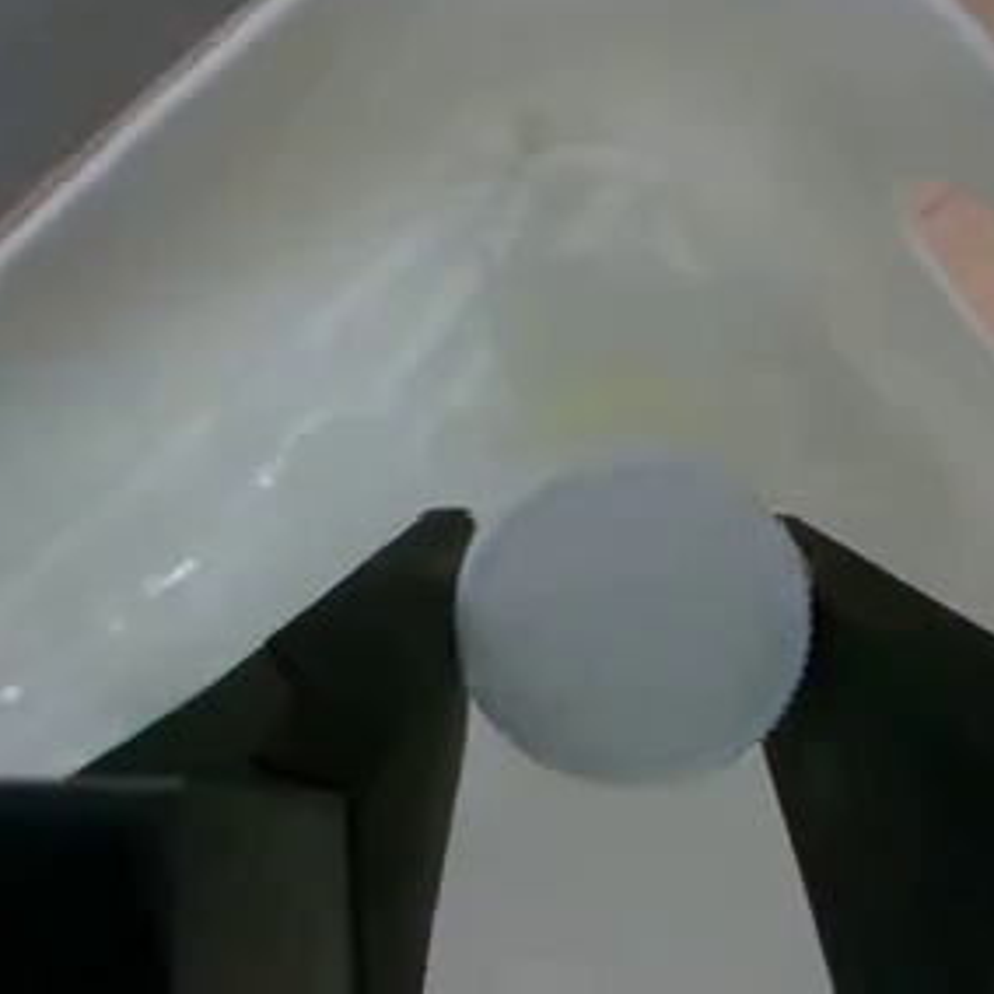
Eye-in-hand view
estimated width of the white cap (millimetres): 26
